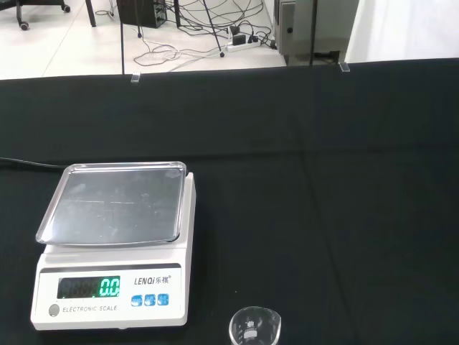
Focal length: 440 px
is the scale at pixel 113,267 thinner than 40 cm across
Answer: yep
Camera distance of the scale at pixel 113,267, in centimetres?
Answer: It's roughly 55.6 cm from the lens.
